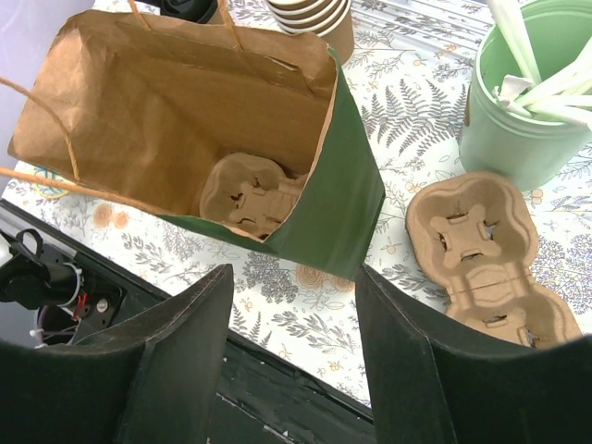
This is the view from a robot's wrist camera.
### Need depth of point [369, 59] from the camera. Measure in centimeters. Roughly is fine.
The depth is 47 centimeters.

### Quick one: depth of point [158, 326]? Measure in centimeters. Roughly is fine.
That's 8 centimeters.

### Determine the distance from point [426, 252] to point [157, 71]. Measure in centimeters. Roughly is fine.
29 centimeters or so.

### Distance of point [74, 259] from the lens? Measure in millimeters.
Roughly 574 millimeters from the viewpoint.

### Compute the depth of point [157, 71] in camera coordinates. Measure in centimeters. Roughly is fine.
It's about 31 centimeters away.

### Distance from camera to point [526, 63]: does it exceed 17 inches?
No

